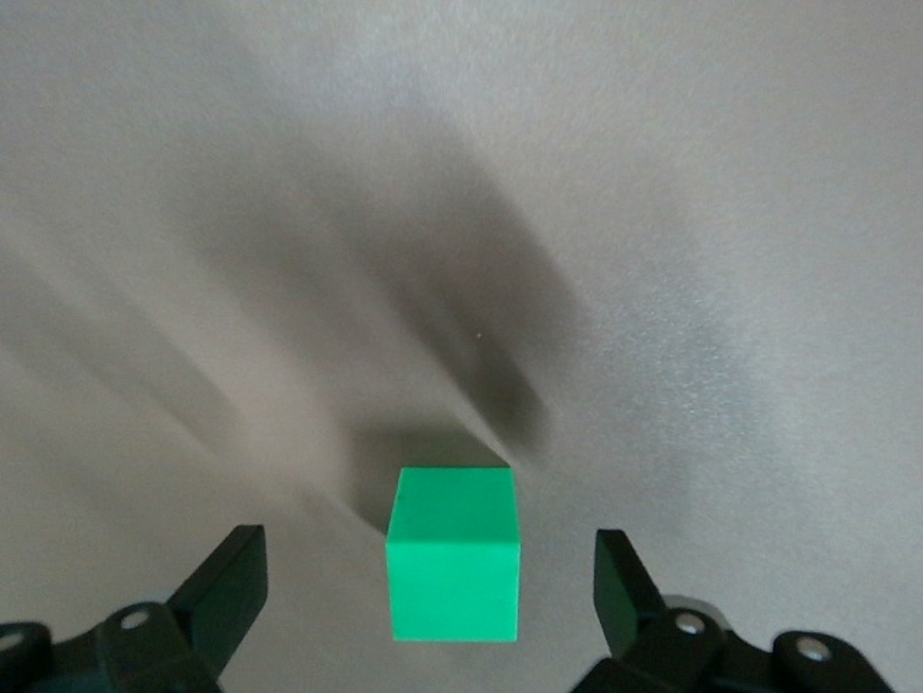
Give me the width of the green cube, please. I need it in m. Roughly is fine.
0.03 m

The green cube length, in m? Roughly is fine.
0.04 m

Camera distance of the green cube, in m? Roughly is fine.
0.14 m

